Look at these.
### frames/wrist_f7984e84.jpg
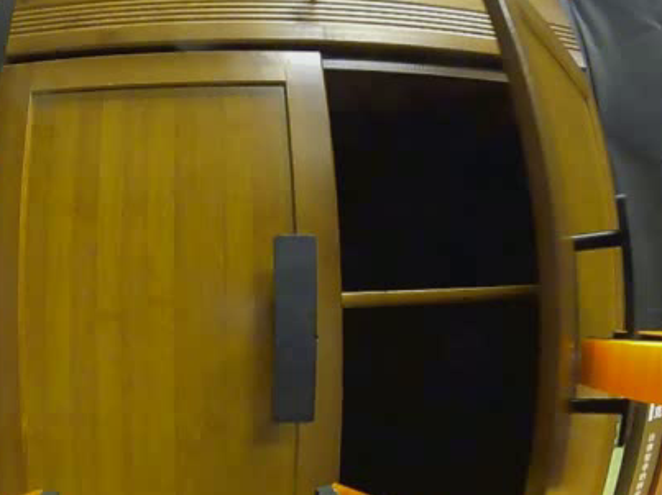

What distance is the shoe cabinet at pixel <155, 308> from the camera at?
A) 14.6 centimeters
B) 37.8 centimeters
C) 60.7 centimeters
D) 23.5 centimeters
B)
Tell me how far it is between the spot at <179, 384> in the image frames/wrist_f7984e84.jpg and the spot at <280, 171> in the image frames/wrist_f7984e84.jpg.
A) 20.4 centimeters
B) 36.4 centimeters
A)
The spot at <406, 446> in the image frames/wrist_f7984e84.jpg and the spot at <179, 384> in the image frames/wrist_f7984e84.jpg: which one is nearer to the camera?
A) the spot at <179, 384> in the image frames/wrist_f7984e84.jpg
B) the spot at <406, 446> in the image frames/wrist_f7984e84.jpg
A)
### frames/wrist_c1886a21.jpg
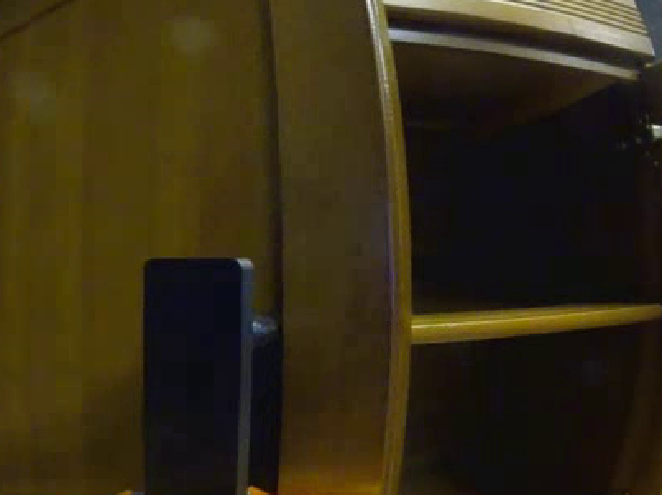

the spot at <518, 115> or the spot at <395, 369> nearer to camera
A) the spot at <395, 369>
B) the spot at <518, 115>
A)
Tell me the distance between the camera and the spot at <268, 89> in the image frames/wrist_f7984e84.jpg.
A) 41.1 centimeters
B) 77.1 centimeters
A)
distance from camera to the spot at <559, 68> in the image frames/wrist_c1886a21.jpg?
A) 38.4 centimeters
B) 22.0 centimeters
A)
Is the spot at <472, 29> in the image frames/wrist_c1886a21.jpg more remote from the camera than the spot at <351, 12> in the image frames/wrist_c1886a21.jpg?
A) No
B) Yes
B)
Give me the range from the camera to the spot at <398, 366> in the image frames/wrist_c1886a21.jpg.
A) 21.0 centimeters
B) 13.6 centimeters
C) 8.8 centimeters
B)
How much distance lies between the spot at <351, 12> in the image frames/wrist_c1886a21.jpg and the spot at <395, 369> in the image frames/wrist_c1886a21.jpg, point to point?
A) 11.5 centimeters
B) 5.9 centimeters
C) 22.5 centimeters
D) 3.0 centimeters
A)
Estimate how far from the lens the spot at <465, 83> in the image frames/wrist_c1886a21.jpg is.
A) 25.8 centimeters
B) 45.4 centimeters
B)
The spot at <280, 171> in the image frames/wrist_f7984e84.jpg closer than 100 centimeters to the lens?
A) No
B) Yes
B)
